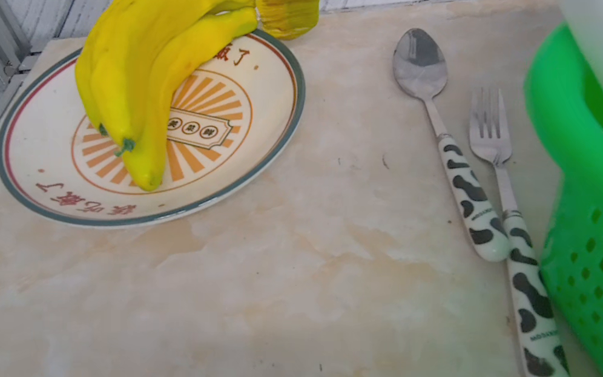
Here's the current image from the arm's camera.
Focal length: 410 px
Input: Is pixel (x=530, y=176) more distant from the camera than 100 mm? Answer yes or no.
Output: yes
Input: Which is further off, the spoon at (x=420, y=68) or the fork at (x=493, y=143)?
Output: Farther: the spoon
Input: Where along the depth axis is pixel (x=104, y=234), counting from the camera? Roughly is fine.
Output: 22 cm.
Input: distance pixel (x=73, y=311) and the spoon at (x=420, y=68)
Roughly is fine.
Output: approx 25 cm
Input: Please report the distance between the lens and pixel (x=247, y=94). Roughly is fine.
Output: I'd say 28 cm.
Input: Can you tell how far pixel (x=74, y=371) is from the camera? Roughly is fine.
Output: Looks like 17 cm.
